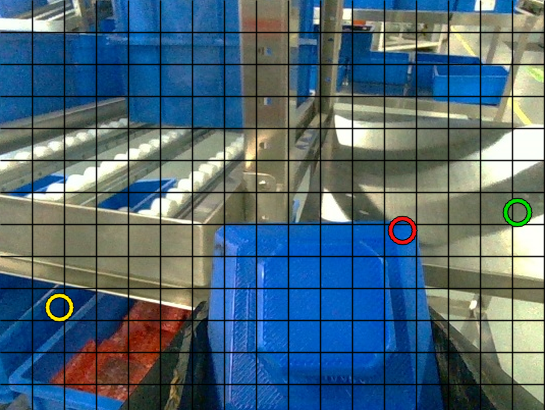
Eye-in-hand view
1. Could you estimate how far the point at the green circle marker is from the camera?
Approx. 658 mm
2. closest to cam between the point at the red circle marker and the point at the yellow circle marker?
The point at the red circle marker
